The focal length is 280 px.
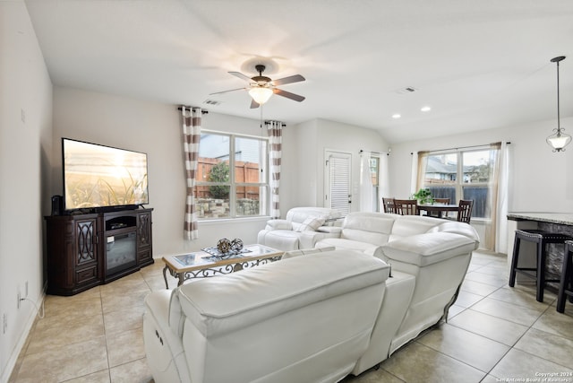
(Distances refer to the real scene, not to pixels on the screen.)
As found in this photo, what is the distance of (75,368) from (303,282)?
1836 millimetres

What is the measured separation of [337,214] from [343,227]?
362 mm

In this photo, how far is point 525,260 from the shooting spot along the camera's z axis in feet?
11.7

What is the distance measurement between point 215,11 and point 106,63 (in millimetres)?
1734

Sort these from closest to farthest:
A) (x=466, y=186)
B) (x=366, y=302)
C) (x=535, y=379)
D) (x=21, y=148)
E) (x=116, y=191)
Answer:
(x=366, y=302)
(x=535, y=379)
(x=21, y=148)
(x=116, y=191)
(x=466, y=186)

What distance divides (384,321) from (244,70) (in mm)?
3017

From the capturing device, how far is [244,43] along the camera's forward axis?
277cm

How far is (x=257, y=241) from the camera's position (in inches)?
217

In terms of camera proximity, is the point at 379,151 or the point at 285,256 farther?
the point at 379,151

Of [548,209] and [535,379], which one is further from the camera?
[548,209]

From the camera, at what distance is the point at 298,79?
2.92 meters

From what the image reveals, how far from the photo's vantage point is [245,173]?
579cm

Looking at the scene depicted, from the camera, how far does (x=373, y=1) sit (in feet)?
7.11

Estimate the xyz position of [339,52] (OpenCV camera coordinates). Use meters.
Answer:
(0.56, -1.46, 2.97)

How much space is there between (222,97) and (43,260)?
315 cm

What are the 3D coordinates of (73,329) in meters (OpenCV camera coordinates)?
(-1.79, 1.16, 2.38)

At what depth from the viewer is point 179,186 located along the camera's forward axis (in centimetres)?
491

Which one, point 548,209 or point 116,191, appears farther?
point 548,209

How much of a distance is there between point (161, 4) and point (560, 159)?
6.29m

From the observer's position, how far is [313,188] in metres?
5.83

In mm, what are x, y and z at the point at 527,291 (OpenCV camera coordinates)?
(2761, 1148, 3244)

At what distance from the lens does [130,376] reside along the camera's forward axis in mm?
1784

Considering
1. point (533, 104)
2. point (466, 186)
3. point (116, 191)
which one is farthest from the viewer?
point (466, 186)
